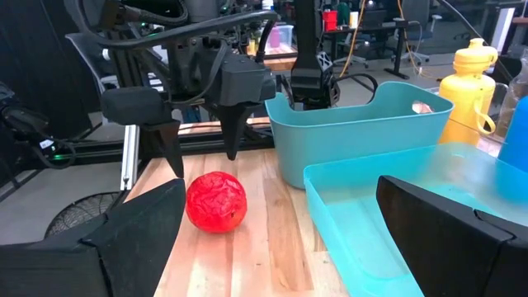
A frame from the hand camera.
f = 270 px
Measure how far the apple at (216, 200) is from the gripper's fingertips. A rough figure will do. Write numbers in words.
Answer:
Twenty-three centimetres
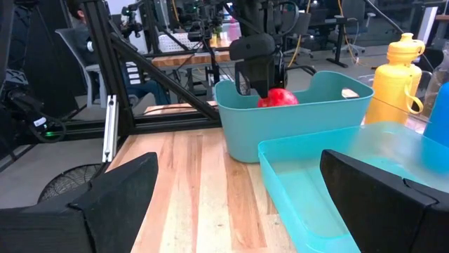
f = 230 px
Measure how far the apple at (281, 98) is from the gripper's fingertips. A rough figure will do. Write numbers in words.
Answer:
Thirty-two centimetres
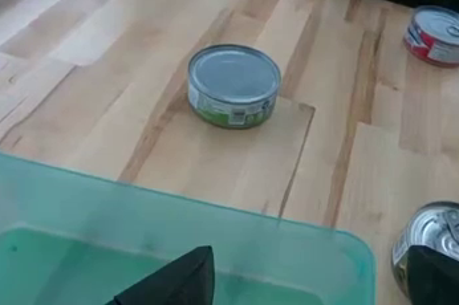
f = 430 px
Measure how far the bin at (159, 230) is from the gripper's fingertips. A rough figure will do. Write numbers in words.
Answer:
Nineteen centimetres
